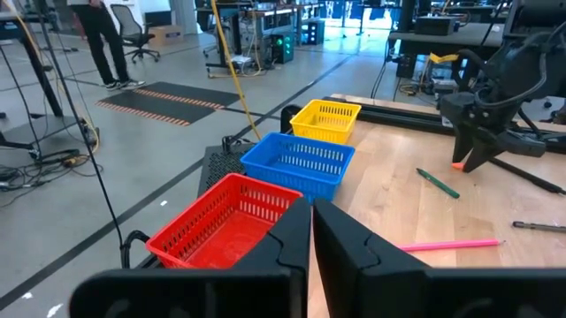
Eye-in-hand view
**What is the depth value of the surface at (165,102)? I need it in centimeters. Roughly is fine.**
The camera is 331 centimeters from the surface at (165,102).

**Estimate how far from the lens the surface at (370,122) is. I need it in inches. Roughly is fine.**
27 inches or so.

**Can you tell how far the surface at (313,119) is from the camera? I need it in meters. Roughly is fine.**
Depth: 0.65 meters.

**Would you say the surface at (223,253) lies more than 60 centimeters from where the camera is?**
No

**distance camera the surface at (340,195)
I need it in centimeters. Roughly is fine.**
It's 45 centimeters away.

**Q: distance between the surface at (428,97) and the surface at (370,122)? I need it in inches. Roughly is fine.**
approx 125 inches

